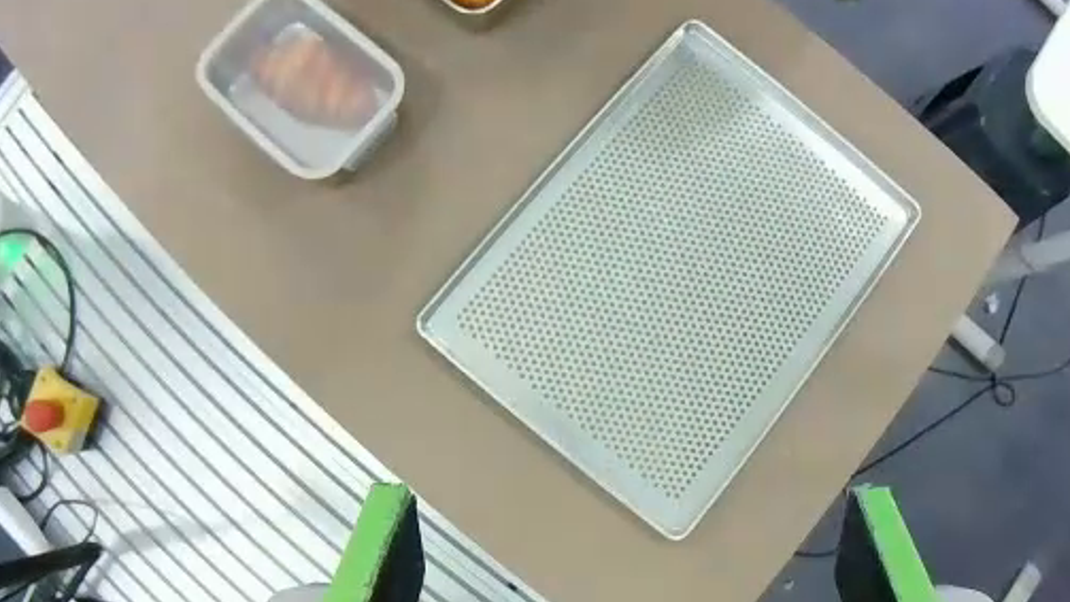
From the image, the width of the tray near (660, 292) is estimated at 41 centimeters.
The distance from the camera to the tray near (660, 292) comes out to 70 centimeters.
